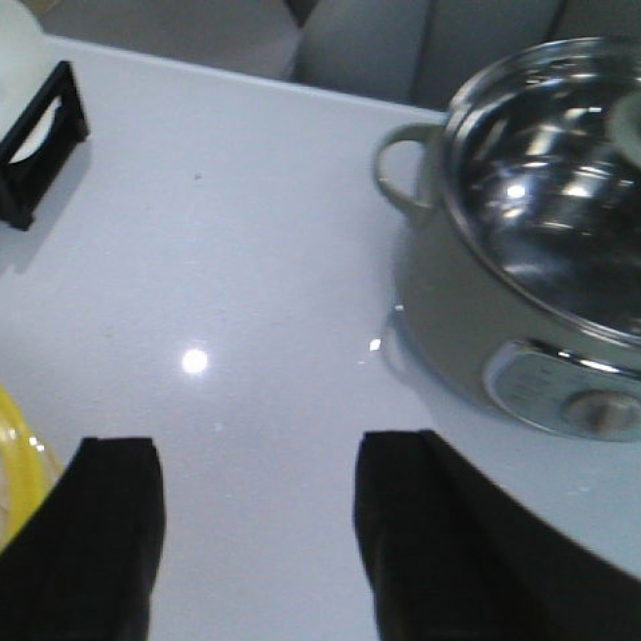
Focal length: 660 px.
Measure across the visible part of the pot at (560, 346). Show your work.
Real size ≈ 23.4 cm
Edges: (524, 51), (524, 419)
Size in pixels = 419 - 51 = 368 px
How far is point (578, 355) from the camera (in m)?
0.349
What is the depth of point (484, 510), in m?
0.086
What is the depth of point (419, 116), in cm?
61.6
